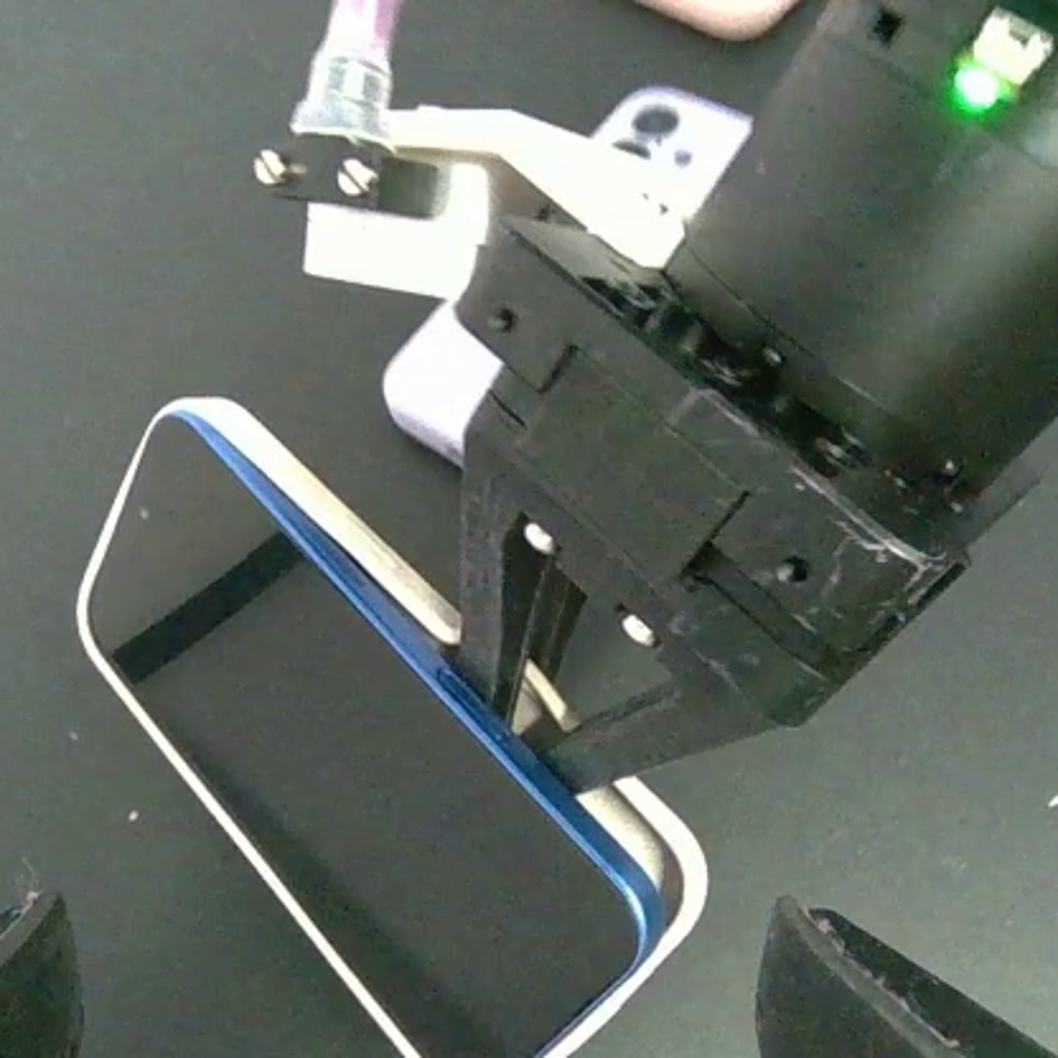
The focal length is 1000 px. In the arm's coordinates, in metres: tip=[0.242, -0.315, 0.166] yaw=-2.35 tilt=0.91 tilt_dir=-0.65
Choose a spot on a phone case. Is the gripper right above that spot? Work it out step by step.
Phone case: at (639, 820)
Spot straight below the gripper: (513, 1031)
Gap right in the picture: about 0.026 m
Gap up in the picture: about 0.032 m
Picture right, in the arm's axes = (cos(yaw), sin(yaw)) = (cos(-2.35), sin(-2.35)) = (-0.703, -0.711)
Picture up, in the arm's axes = (-sin(yaw), cos(yaw)) = (0.711, -0.703)
Move = gap right * picture right + gap up * picture up = 0.026 * (-0.703, -0.711) + 0.032 * (0.711, -0.703) = (0.004, -0.041) m
Target = tip + move = (0.242, -0.315) + (0.004, -0.041) = (0.246, -0.356) m
Length of the move = sqrt(0.004^2 + (-0.041)^2) = 0.041 m
Lined up (within 0.02 m)? 0.041 >= 0.02, so no
